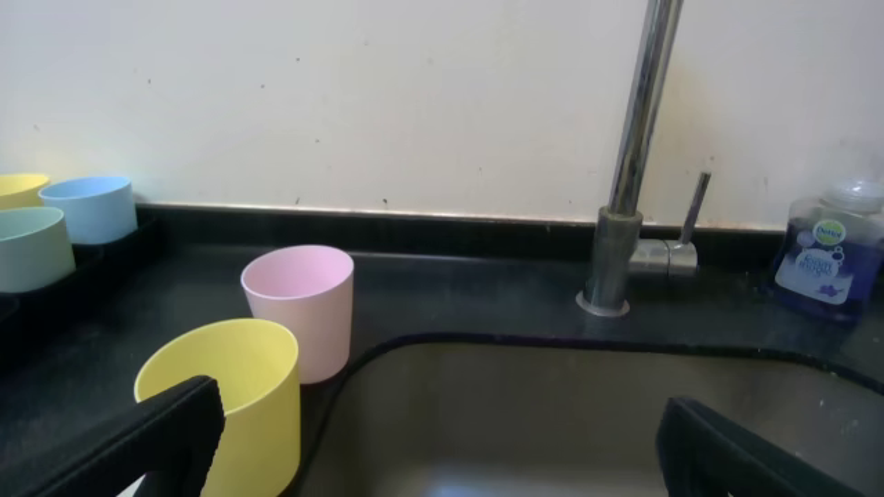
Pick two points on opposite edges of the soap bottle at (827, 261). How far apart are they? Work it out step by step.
Real size ≈ 12.6 cm
Edges: (813, 313), (852, 179)
Apparent size = √((852 - 813)² + (313 - 179)²) = 140 px
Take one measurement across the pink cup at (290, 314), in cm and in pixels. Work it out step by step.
Real size ≈ 6.7 cm
Edges: (253, 314), (351, 314)
Apparent size = 351 - 253 = 98 px
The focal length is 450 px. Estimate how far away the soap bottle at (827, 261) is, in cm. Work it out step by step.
Distance from the camera = focal length × real size / apparent size = 450 × 12.6 / 140 = 40.5 cm
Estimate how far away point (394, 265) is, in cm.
50.1
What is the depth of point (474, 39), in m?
0.437
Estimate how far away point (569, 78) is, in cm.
44.4
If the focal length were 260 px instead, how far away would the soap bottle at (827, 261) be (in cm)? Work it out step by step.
Distance from the camera = focal length × real size / apparent size = 260 × 12.6 / 140 = 23.4 cm
